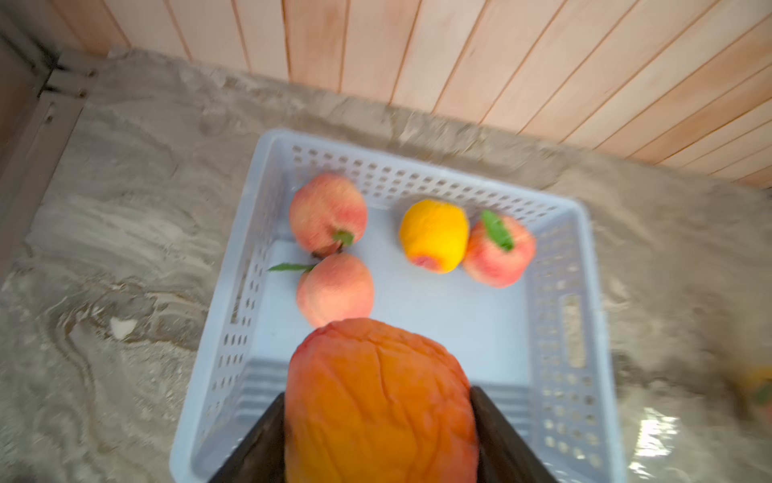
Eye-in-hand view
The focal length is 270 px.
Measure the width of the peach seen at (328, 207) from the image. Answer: Roughly 2.8 inches.
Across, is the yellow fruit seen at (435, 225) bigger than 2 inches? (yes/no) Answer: Yes.
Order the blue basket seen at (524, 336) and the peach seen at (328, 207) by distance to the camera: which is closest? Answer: I'd say the peach.
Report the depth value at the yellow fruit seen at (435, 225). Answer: 10.5 inches, roughly.
